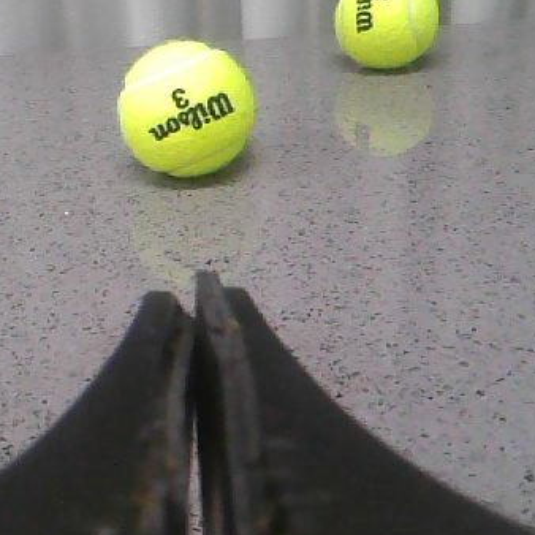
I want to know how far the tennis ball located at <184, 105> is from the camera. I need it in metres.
0.356 m
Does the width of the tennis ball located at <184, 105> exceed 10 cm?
nope
